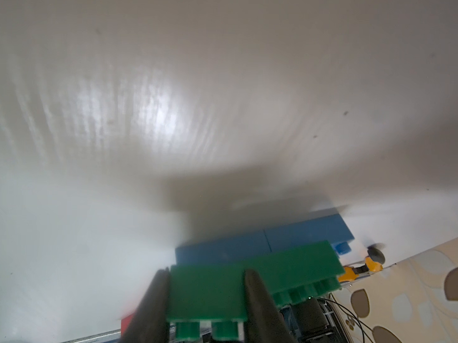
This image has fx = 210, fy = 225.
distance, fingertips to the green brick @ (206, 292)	15 mm.
